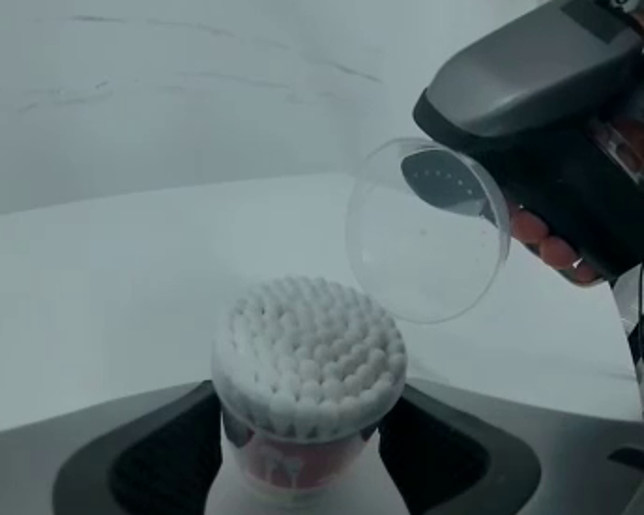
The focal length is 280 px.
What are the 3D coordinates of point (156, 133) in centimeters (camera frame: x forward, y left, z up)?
(52.6, 36.1, 27.1)

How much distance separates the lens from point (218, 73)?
1.842 ft

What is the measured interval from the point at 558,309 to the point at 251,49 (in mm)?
818

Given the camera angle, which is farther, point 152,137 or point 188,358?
point 152,137

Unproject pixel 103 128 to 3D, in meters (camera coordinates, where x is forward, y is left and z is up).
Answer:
(0.441, 0.436, 0.258)

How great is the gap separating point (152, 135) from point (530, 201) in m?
0.666

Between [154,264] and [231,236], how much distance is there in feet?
0.323

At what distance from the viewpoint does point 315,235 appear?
0.359m

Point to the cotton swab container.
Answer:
[309, 369]

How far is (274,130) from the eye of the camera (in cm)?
74.4

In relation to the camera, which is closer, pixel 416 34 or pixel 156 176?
pixel 156 176

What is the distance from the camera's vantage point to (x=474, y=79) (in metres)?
0.064

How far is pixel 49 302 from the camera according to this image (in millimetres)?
156

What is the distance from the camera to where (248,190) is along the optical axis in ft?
1.547

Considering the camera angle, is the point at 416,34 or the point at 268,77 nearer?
the point at 268,77

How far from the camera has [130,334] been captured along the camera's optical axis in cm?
15.9

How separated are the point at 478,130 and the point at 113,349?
20.7 cm

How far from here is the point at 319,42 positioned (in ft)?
2.341
